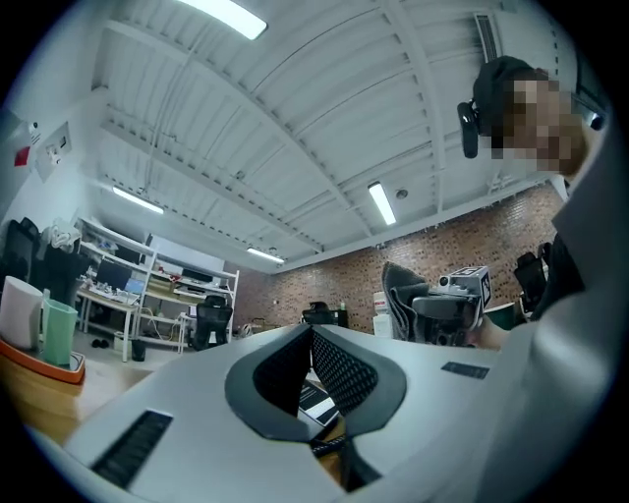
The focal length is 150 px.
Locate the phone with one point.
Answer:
(317, 399)

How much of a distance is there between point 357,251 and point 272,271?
308.7 cm

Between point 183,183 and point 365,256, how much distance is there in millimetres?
4168

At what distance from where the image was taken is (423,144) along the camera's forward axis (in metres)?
1.608

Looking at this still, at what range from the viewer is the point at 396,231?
10.706 ft

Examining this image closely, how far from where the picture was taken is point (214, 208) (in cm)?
273.2

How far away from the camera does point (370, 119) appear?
141.9cm

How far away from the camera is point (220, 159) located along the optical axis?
1806 millimetres

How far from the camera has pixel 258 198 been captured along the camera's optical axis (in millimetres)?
2646

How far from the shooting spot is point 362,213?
10.087ft

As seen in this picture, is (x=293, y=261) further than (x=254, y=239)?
Yes

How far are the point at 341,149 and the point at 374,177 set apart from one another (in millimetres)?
781

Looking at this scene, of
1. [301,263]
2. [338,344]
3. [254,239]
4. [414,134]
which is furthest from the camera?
[301,263]

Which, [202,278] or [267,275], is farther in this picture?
[267,275]

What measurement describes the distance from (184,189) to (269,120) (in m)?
2.122

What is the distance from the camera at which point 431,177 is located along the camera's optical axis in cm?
209.8

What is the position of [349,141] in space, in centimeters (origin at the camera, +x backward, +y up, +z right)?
(-172.5, 148.6, 49.4)

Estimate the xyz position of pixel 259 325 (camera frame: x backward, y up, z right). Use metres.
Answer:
(-4.584, -2.556, -1.807)
